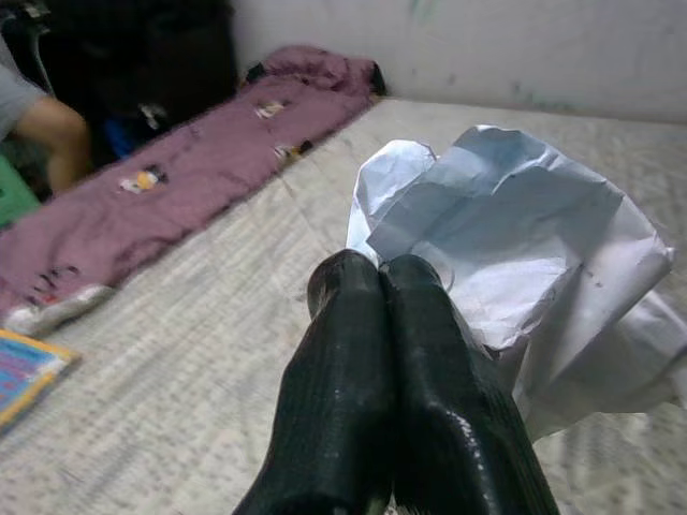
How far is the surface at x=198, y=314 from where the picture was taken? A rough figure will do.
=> 64 cm
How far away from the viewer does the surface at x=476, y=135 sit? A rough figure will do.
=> 10 cm
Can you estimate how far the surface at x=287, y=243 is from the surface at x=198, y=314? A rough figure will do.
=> 20 cm
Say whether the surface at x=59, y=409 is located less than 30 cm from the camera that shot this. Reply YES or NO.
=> NO
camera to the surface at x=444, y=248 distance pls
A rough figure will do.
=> 11 cm
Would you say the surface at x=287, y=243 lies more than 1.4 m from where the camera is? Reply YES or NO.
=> NO
